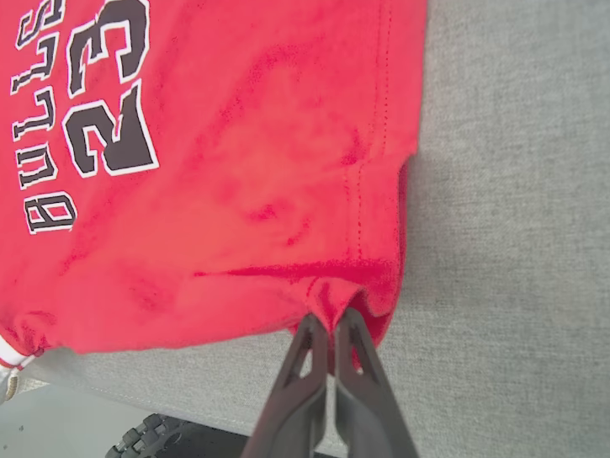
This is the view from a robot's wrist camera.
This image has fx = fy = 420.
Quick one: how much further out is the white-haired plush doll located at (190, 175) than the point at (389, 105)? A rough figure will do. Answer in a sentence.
I can't tell, because I don't see any white-haired plush doll.
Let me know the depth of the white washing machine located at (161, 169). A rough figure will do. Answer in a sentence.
I don't see the white washing machine anywhere in the frame.
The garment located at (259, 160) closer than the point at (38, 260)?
Yes
